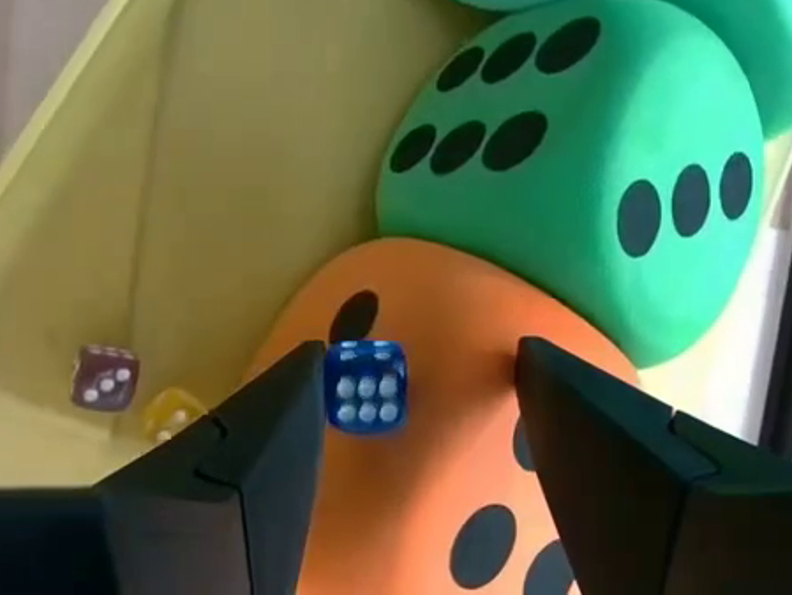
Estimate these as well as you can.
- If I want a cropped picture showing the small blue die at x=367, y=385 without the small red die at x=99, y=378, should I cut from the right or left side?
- Left
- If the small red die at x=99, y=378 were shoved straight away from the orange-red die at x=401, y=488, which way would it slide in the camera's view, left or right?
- Left
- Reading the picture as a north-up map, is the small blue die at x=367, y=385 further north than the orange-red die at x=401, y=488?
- Yes
